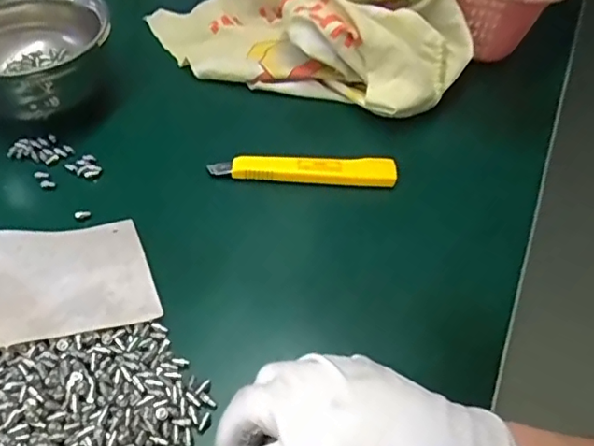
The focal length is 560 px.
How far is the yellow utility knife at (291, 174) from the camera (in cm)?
38.8
